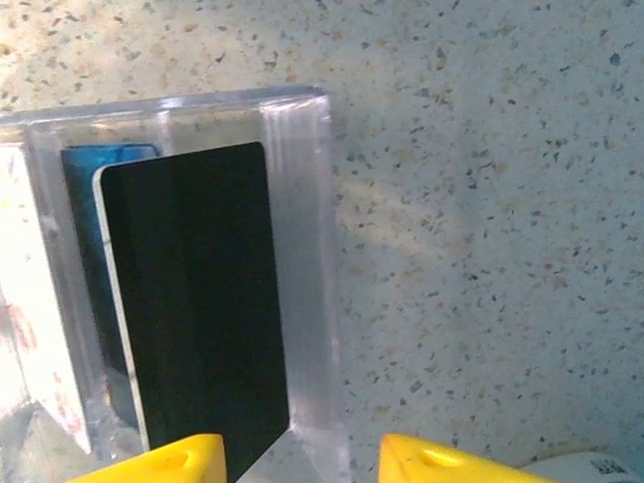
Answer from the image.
Along the viewing direction, how far away is point 586,31 (cm)? Round it. Leave out the unit. 16
Between point 64,284 and point 338,302, how much farther out is the latter (cm)? Round it. Leave out the unit. 5
Which one is deeper in the image, point 94,331 or point 115,242? point 94,331
How far off is point 244,108 from whoever took this picture (cm)? Round it. Leave out the unit. 16
For this image, determine the depth of point 219,466. (Unit: cm) Round it. Leave out the unit. 8
Determine the distance from point 64,284 to point 586,31. (Unit: cm) Round it. Leave out the unit. 16
For the log: distance between point 219,466 and point 244,108 (cm)? Round it. Leave out the unit. 11
